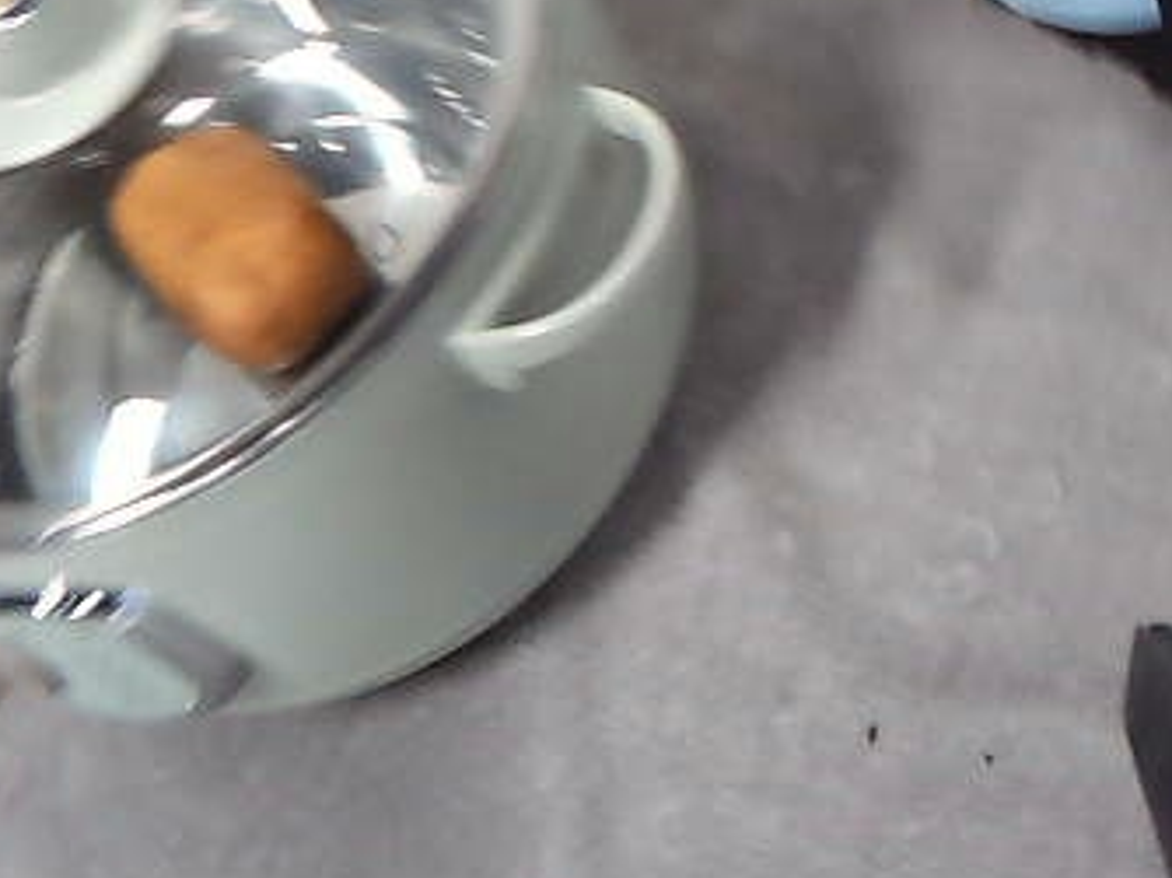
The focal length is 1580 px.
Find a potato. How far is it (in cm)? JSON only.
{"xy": [239, 243], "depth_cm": 42.7}
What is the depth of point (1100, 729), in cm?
37.1
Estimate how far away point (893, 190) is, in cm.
47.2
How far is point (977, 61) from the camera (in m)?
0.485
